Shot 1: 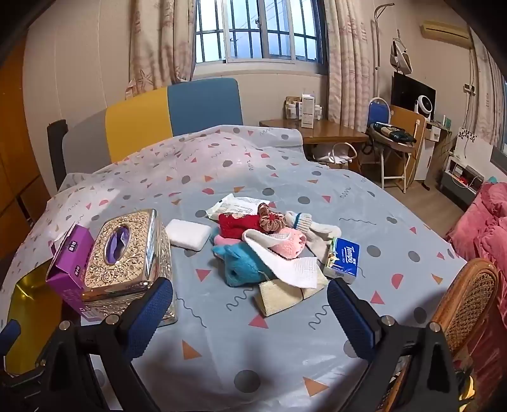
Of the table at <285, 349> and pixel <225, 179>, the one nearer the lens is the table at <285, 349>.
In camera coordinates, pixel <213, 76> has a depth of 100.6 centimeters.
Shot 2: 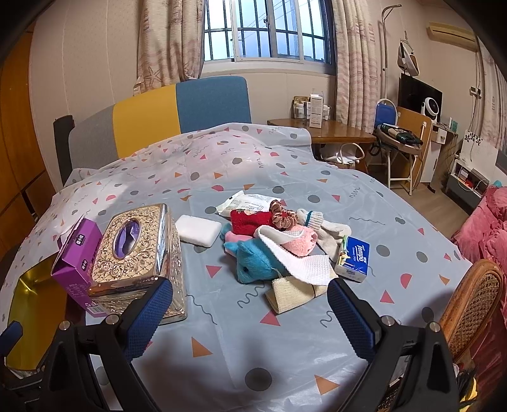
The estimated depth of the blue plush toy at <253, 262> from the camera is 25.9 centimeters.
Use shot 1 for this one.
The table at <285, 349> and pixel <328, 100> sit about 159.5 centimeters from each other.
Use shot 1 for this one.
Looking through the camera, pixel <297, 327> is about 23.0 centimeters away.
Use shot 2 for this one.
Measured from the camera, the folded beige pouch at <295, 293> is 24.3 centimeters away.
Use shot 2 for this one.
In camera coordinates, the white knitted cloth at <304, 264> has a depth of 25.6 centimeters.
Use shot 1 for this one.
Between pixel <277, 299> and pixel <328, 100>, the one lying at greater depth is pixel <328, 100>.
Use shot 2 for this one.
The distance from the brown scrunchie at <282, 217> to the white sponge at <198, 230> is 16.5 centimeters.
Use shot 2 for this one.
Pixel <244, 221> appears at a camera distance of 32.2 centimeters.
